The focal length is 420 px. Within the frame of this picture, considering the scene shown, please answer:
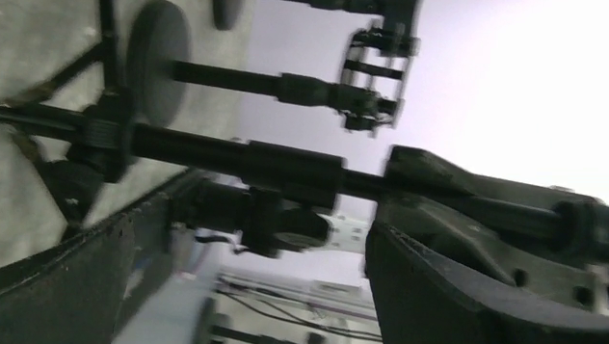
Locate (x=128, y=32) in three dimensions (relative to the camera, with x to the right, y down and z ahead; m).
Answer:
(-0.126, -0.100, 0.288)

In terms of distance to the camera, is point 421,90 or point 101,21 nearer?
point 101,21

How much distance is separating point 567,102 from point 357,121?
0.59 metres

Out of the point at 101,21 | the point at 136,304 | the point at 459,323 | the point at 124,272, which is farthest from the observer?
the point at 136,304

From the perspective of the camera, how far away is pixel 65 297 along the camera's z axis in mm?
92

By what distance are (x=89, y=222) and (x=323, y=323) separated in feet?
2.12

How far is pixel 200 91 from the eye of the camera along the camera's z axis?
0.50 metres

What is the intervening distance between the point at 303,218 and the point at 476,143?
0.52 m

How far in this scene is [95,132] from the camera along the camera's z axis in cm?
15.7

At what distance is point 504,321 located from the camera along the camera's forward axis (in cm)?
6.6

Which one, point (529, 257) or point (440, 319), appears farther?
point (529, 257)

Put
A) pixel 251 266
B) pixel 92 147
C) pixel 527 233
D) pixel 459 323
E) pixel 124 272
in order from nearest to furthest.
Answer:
pixel 459 323 → pixel 124 272 → pixel 92 147 → pixel 527 233 → pixel 251 266

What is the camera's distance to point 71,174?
15.4 centimetres

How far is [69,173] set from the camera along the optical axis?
15.4 cm

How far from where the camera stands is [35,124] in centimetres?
15.7

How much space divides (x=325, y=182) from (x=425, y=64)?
66.8cm

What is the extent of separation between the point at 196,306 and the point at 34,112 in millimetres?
583

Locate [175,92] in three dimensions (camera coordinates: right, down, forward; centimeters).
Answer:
(-11.3, -7.0, 35.6)

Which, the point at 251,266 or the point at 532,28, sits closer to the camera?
the point at 532,28

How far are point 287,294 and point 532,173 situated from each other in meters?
0.52

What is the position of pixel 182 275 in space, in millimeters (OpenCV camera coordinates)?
(-164, 138, 545)

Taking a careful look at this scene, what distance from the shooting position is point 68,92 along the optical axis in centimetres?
23.1

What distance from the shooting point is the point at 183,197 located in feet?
1.53
